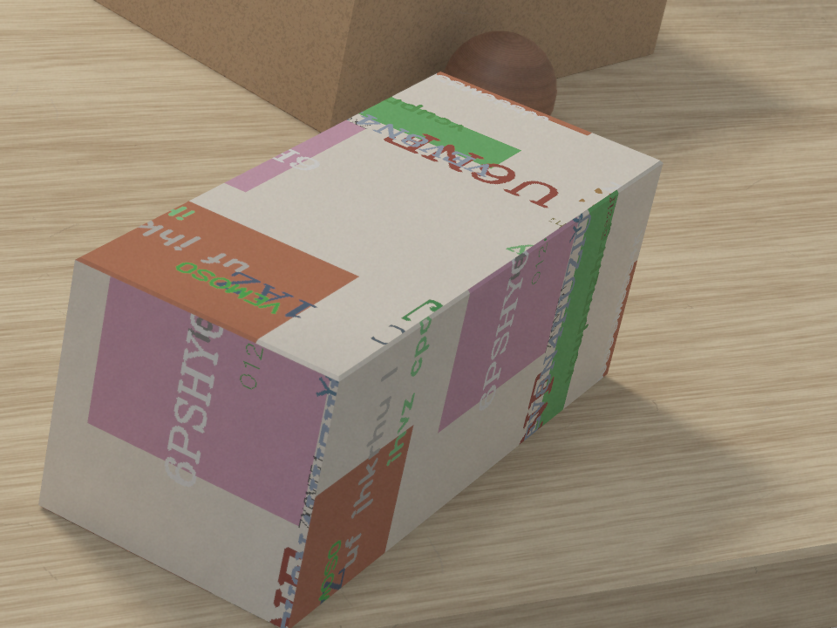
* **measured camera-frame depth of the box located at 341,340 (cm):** 59.7
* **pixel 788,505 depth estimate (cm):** 71.4
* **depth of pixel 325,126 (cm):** 86.9
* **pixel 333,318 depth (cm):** 60.5
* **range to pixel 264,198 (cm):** 65.5
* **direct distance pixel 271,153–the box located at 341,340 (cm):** 26.3
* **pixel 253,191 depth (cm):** 65.7
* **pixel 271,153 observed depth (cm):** 85.1
